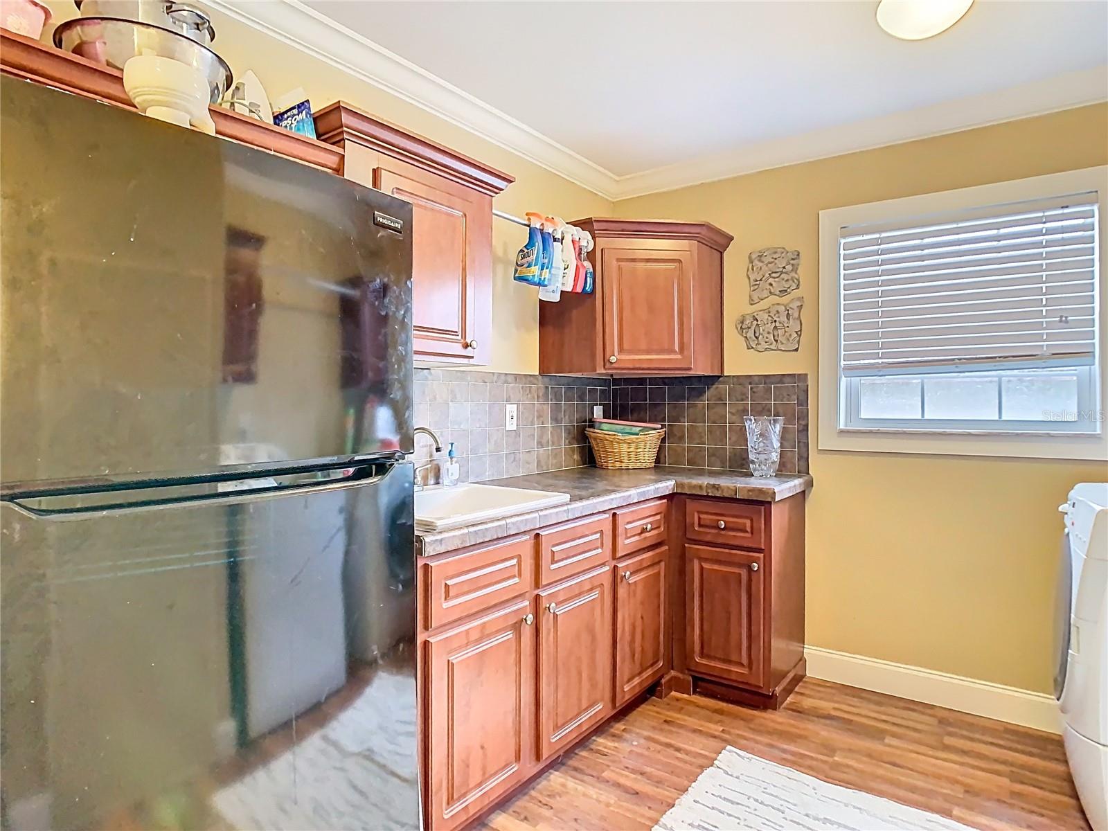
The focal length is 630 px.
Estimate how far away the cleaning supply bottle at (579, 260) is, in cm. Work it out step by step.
Edge pixels: (578, 227), (578, 292)
True size ~ 27.7 cm
Size in the image = 292 - 227 = 65 px
Depth = focal length * true size / size in the image = 630 * 27.7 / 65 = 268.5 cm
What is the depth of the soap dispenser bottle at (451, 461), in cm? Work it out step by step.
Edge pixels: (452, 442), (449, 486)
True size ~ 16.7 cm
Size in the image = sqrt((452 - 449)**2 + (486 - 442)**2) = 44 px
Depth = focal length * true size / size in the image = 630 * 16.7 / 44 = 239.1 cm
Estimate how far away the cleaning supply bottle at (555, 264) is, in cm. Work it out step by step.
Edge pixels: (554, 218), (549, 301)
True size ~ 34.5 cm
Size in the image = sqrt((554 - 549)**2 + (301 - 218)**2) = 83 px
Depth = focal length * true size / size in the image = 630 * 34.5 / 83 = 261.9 cm
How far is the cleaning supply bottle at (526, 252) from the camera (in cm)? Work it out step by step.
Edge pixels: (532, 216), (526, 284)
True size ~ 27.1 cm
Size in the image = sqrt((532 - 526)**2 + (284 - 216)**2) = 68 px
Depth = focal length * true size / size in the image = 630 * 27.1 / 68 = 251.1 cm
